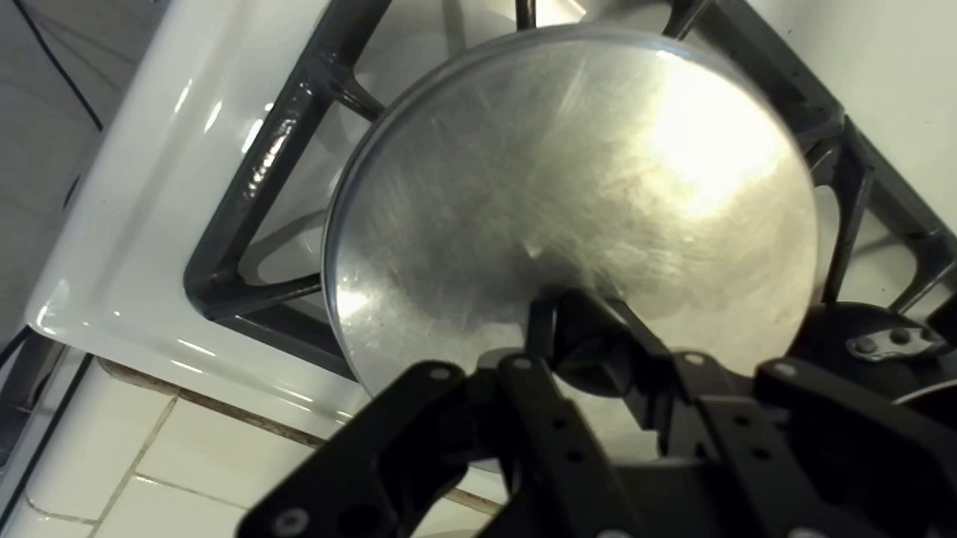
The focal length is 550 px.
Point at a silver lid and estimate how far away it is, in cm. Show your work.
Position in the image: (583, 161)
Endpoints: (330, 217), (811, 191)
Size in the image = √((811 − 330)² + (217 − 191)²) = 482 px
Physical size ≈ 14.2 cm
Distance = focal length × physical size ÷ size in the image = 550 × 14.2 ÷ 482 = 16.2 cm
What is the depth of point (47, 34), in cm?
100.1
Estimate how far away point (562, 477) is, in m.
0.083
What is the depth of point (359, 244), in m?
0.161
